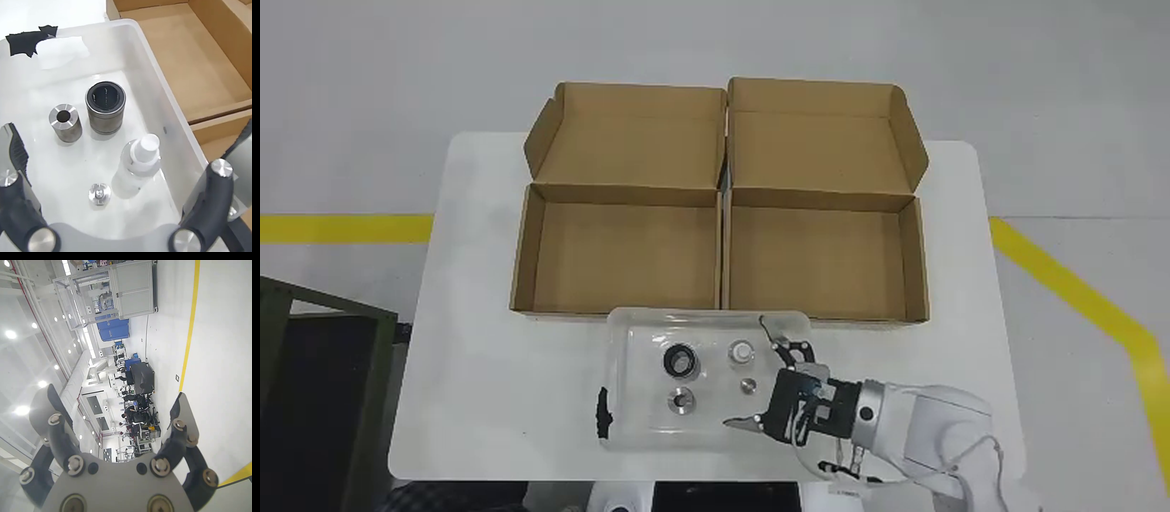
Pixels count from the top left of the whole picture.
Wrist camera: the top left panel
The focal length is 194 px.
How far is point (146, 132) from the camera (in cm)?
30.4
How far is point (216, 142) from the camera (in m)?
0.30
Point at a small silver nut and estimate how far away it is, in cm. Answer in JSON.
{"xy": [99, 195], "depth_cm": 21.1}
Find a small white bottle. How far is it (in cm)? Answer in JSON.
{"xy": [141, 160], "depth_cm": 16.1}
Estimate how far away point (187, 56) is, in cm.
38.2
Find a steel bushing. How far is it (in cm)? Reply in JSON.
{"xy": [65, 122], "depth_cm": 25.0}
